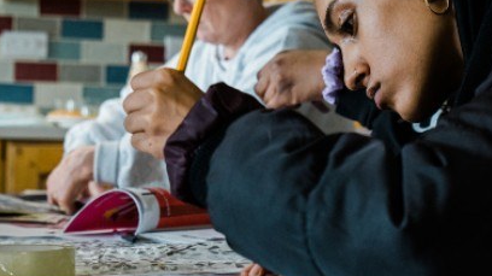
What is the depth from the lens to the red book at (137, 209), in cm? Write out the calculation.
Opposite edges: (68, 222), (210, 222)
Real size across the line of sight ≈ 18.9 cm
Size in pixels = 210 - 68 = 142 px
Focal length ≈ 980 px
Distance = focal length · real size / size in pixels = 980 · 18.9 / 142 = 130.4 cm
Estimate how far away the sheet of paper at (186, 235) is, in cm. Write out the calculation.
Opposite edges: (144, 239), (223, 234)
Real size across the line of sight ≈ 9.7 cm
Size in pixels = √((223 - 144)² + (239 - 234)²) = 79 px
Distance = focal length · real size / size in pixels = 980 · 9.7 / 79 = 120.3 cm
